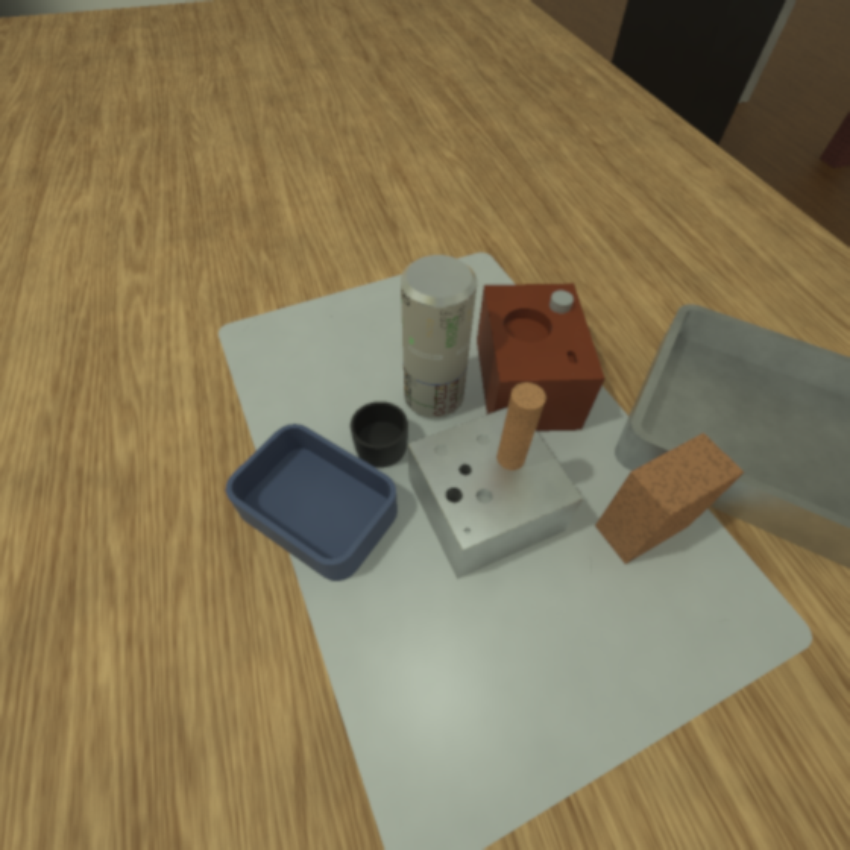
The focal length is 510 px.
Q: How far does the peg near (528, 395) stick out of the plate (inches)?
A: 2.7
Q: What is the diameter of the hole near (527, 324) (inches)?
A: 1.6
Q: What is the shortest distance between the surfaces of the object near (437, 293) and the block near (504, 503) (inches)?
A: 1.6
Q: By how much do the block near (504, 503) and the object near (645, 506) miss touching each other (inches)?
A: 0.9
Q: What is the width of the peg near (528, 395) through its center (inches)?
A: 0.8
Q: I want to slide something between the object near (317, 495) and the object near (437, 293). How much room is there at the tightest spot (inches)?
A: 3.0
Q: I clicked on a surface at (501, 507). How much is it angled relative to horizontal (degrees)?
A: 0
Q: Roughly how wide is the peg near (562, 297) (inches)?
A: 0.7
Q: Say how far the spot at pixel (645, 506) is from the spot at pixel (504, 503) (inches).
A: 3.5
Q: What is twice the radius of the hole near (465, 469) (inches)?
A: 0.4
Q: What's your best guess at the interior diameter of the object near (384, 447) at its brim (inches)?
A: 1.6
